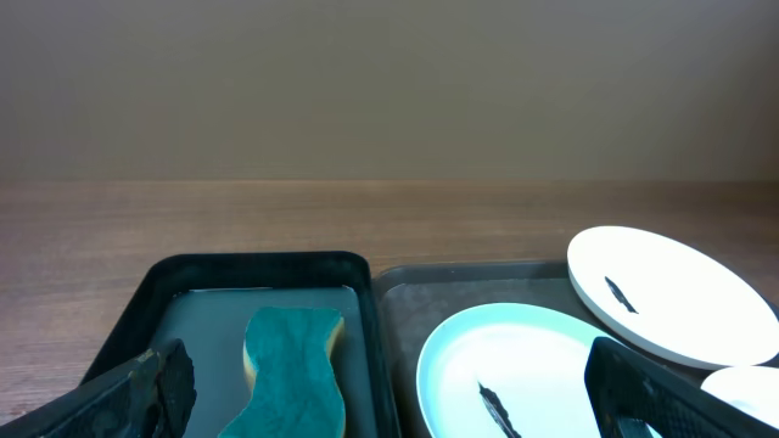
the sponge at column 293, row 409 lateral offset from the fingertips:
Left: 5.7 cm
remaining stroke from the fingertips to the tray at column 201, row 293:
22.0 cm
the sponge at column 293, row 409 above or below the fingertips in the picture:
Below
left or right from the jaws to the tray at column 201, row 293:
Left
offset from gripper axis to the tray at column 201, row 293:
Left: 17.1 cm / down: 14.5 cm
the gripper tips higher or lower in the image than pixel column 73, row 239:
Lower
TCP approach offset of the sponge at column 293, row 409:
9.2 cm
